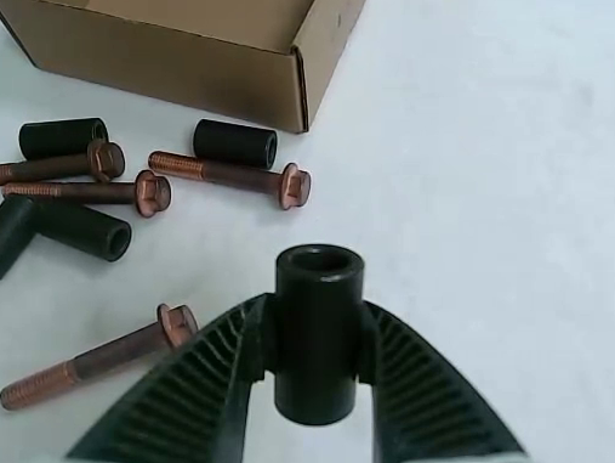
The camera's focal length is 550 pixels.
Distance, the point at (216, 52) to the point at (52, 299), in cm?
12.2

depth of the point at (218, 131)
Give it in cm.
24.3

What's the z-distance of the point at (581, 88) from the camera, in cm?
25.9

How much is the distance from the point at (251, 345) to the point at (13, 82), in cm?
23.9

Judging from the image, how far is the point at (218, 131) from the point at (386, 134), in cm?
7.7

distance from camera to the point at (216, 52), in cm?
22.8

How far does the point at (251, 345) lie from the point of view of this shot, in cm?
12.3

